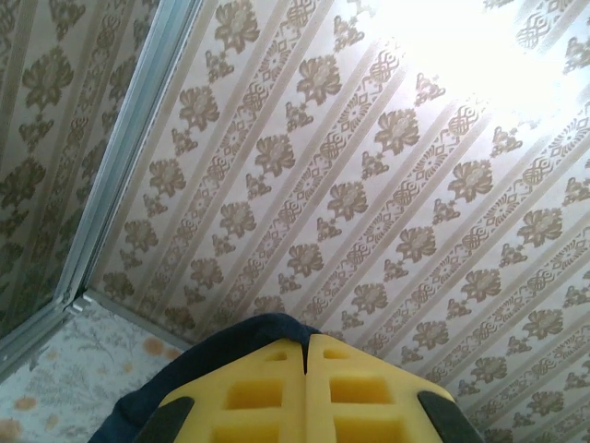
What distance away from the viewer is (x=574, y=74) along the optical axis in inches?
19.20

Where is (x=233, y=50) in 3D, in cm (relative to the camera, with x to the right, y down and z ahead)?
(-9.6, -25.5, 53.1)

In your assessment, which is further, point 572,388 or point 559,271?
point 572,388

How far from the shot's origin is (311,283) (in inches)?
26.35

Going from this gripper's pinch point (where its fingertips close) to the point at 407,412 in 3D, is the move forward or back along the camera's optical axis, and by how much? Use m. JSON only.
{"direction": "back", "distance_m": 0.035}

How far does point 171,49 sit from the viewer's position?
1.705ft

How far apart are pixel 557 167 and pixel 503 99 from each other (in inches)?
5.38

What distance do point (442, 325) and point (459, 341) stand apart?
1.97 inches

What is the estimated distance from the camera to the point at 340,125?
1.816ft

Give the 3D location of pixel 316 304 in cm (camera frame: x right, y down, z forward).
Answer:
(3.5, 15.6, 68.5)

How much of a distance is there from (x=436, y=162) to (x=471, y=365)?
41.3 cm

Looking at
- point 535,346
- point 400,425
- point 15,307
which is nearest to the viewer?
point 400,425

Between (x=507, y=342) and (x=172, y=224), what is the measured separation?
25.95 inches

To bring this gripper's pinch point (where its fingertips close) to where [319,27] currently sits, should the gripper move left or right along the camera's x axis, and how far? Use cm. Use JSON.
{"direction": "right", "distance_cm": 2.8}

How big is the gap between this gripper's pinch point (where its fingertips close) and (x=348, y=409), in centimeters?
3.5

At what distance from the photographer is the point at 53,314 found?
63.8cm

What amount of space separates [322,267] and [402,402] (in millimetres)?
595

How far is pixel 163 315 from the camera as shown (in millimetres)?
741

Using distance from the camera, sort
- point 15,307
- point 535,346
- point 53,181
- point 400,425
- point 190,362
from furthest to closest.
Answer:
point 535,346 → point 15,307 → point 53,181 → point 190,362 → point 400,425

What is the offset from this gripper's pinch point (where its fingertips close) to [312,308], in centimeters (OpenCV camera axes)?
(2.7, 13.2, 59.6)

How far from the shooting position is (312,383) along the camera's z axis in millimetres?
68

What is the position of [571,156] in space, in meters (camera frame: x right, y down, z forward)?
(0.406, -0.097, 0.528)

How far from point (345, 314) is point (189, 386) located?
25.33 inches

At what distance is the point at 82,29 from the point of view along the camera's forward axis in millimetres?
383

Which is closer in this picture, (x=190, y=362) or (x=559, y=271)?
(x=190, y=362)

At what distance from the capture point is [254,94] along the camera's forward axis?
55.2cm

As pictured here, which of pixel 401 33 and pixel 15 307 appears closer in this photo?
pixel 401 33
